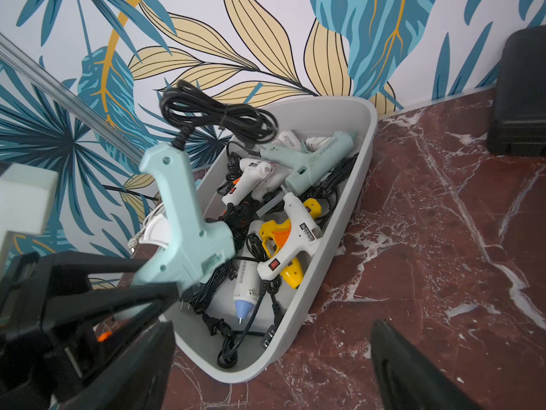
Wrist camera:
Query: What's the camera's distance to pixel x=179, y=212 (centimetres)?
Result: That's 17.8 centimeters.
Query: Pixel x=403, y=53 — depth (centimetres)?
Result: 41.2 centimeters, roughly.
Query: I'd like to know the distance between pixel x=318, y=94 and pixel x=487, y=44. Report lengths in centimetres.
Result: Estimated: 28.3 centimeters.
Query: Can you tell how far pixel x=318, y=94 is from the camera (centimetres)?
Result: Its depth is about 50.3 centimeters.
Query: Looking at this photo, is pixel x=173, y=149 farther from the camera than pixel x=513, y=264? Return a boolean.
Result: False
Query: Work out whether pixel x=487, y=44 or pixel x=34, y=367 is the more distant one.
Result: Pixel x=487, y=44 is farther.
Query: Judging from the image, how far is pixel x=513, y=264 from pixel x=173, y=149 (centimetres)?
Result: That's roughly 38.1 centimeters.
